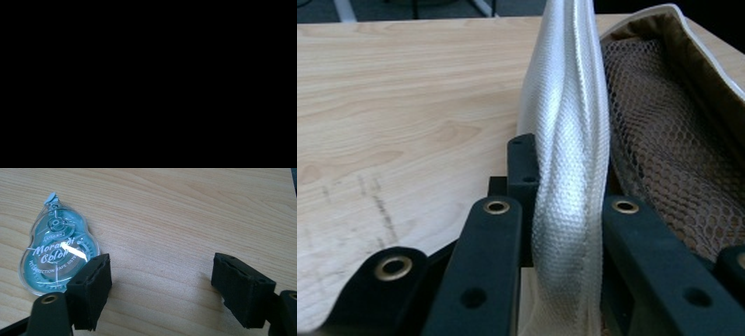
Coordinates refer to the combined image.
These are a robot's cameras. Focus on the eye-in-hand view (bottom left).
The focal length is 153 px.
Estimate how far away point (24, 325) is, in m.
0.054
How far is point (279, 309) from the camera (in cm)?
5.8
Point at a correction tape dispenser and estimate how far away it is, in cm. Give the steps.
Position in the image: (58, 255)
Edge pixels: (21, 281), (82, 216)
Size in pixels = √((82 - 21)² + (281 - 216)²) = 89 px
True size ≈ 6.1 cm
Depth = focal length · true size / size in pixels = 153 · 6.1 / 89 = 10.5 cm
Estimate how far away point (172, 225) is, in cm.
13.3
